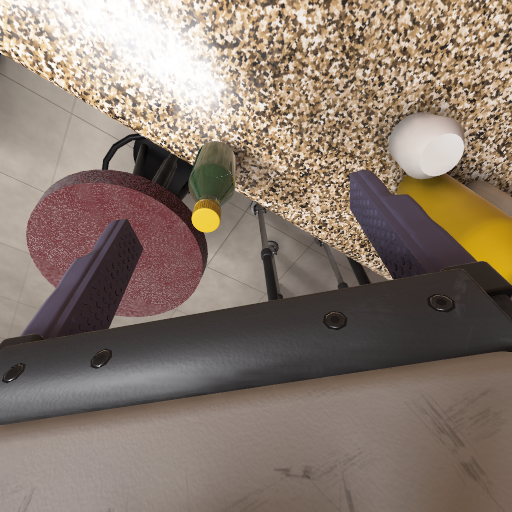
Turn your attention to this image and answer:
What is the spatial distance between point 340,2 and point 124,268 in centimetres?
44.2

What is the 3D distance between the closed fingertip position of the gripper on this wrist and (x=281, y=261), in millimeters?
1693

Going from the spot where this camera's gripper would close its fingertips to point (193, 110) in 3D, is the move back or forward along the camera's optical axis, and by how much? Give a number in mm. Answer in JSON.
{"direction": "forward", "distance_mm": 294}

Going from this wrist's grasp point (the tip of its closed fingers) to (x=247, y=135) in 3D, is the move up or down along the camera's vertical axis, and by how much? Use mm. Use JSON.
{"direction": "up", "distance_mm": 169}

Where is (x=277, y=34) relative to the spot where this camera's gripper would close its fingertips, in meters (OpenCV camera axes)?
(0.037, -0.273, 0.244)

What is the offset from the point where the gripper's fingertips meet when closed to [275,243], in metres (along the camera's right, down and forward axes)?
(0.122, -0.051, 1.575)

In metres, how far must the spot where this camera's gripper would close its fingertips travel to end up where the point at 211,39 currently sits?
0.365

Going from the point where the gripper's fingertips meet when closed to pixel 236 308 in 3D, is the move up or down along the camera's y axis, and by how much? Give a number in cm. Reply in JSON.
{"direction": "down", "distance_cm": 3.4}

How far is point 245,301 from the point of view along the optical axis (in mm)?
2028

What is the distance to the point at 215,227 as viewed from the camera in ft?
1.104

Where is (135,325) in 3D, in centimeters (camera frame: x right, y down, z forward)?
(-2.8, 1.6, 7.0)

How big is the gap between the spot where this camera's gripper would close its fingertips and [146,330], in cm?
9.3

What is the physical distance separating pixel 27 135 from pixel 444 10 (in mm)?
1604

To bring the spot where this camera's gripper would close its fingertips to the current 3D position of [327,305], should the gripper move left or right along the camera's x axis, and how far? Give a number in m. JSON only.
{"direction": "right", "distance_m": 0.024}

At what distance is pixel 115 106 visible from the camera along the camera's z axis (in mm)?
437

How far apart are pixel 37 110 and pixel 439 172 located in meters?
1.559

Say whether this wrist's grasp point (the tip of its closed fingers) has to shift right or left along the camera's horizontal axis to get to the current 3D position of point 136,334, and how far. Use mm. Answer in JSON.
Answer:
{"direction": "left", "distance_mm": 19}

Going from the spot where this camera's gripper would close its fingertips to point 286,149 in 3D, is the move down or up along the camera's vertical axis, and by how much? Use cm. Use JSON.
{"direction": "up", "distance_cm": 15.3}

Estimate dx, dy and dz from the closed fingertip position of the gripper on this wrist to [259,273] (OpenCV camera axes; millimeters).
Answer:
(31, 133, 1733)

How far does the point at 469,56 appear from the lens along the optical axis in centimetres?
42.0
